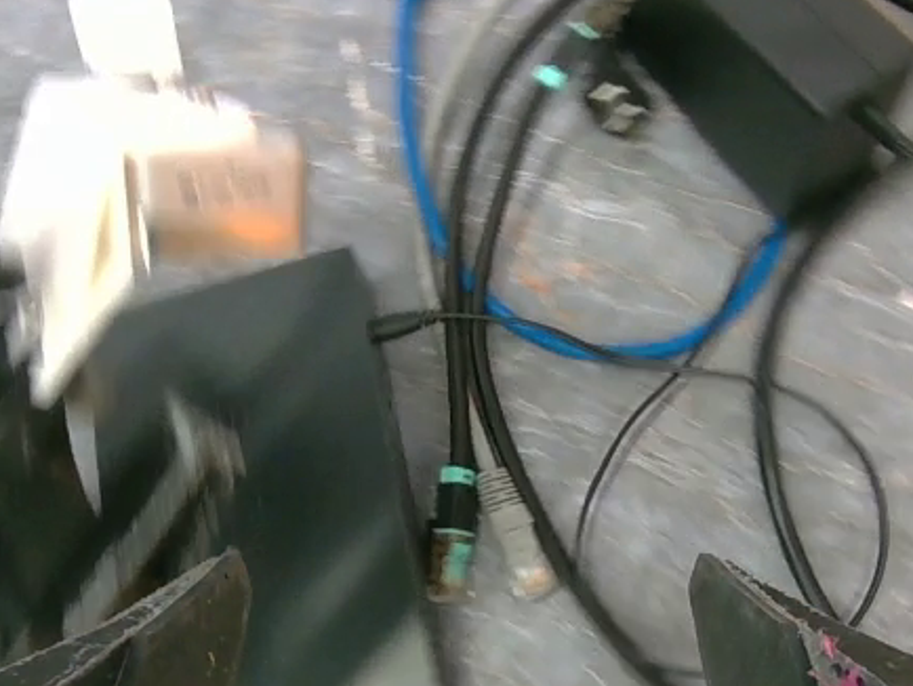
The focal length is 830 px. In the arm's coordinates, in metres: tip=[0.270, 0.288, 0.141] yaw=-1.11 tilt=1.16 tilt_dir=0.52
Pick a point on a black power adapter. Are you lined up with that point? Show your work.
Black power adapter: pixel (762, 45)
Spot straight below the gripper: (521, 634)
Gap right in the picture: about 0.080 m
Gap up in the picture: about 0.161 m
Picture right, in the arm's axes = (cos(yaw), sin(yaw)) = (cos(-1.11), sin(-1.11)) = (0.445, -0.896)
Picture up, in the arm's axes = (-sin(yaw), cos(yaw)) = (0.896, 0.445)
Move = gap right * picture right + gap up * picture up = 0.080 * (0.445, -0.896) + 0.161 * (0.896, 0.445) = (0.180, 0.000) m
Target = tip + move = (0.270, 0.288) + (0.180, 0.000) = (0.450, 0.288) m
Distance to move = sqrt(0.180^2 + 0.000^2) = 0.180 m
Lined up (within 0.02 m)? 0.180 >= 0.02, so no
